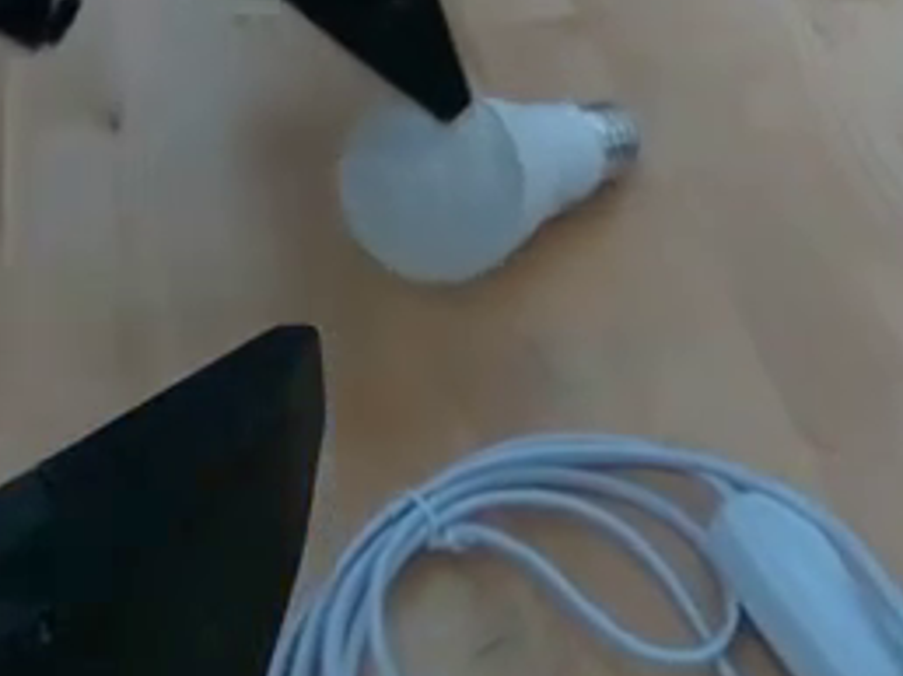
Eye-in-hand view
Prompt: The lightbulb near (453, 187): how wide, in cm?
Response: About 4.9 cm.

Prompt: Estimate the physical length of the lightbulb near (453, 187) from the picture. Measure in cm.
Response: Approximately 8.0 cm.

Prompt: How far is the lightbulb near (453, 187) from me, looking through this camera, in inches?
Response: The camera is 12.8 in from the lightbulb near (453, 187).

